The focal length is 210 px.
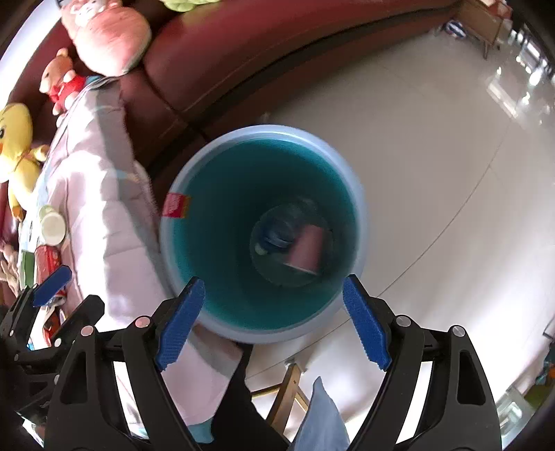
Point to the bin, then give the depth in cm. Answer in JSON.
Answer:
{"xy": [359, 222], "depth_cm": 18.4}

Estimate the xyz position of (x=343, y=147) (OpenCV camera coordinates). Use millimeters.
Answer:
(229, -250, 644)

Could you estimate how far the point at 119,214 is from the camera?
191 mm

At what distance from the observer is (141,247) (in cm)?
19.4

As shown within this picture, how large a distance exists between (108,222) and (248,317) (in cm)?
19.7

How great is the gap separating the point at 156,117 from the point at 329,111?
1.884ft

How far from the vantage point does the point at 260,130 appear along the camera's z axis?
0.724 ft

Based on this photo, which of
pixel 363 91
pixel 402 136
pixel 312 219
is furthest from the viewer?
pixel 363 91

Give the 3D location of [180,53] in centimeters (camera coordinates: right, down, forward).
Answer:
(-22.1, -40.5, 34.8)

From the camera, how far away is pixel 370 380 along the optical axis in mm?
486

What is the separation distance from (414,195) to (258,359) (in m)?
0.72

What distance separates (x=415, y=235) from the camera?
1.777 ft

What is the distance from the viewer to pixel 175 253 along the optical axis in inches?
9.29

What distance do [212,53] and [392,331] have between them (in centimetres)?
53.5

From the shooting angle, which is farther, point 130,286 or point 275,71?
point 275,71

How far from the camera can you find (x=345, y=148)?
0.64 meters

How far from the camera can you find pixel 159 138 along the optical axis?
0.40 m

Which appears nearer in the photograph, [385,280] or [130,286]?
[130,286]
